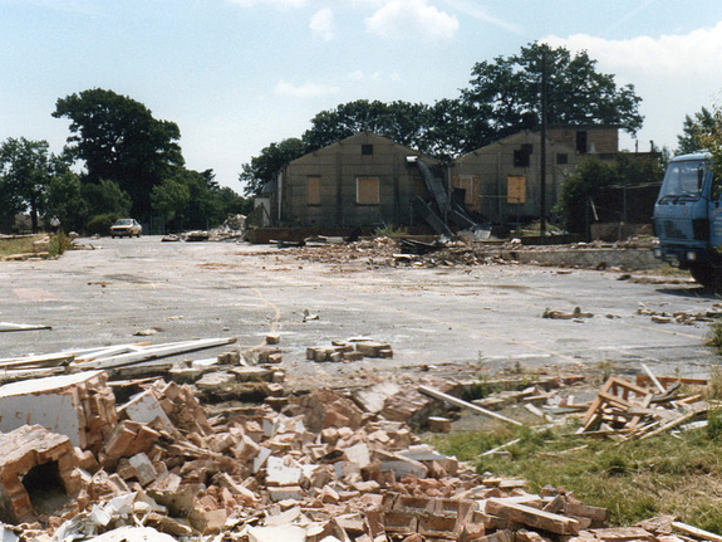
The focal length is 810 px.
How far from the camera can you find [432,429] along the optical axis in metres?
6.68

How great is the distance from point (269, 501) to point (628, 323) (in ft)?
31.5

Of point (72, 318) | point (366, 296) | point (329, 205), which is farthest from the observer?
point (329, 205)

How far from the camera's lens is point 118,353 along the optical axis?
956 cm

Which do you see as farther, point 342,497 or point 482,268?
point 482,268

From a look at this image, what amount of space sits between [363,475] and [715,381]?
143 inches

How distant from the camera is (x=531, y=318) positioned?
13.8 metres

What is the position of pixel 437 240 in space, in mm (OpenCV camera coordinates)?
(3333, -1312, 35216)

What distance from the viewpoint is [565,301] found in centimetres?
1676

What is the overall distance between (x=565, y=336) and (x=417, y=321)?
2.68 m

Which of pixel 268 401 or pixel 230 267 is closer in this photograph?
pixel 268 401

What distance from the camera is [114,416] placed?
544 centimetres

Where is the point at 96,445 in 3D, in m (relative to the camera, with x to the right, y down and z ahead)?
(-1.70, 1.12, 5.18)

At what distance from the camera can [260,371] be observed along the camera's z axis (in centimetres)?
809

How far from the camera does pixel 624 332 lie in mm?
11989

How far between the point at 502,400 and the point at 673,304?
9615 millimetres

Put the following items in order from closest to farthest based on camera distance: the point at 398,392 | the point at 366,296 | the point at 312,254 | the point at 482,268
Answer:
the point at 398,392
the point at 366,296
the point at 482,268
the point at 312,254

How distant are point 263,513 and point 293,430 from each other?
1685mm

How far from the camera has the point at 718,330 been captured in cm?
1079

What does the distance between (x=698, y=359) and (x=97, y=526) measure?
7.72m

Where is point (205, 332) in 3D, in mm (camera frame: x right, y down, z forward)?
(-2317, 916, 12049)

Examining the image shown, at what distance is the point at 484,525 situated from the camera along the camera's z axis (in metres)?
4.22
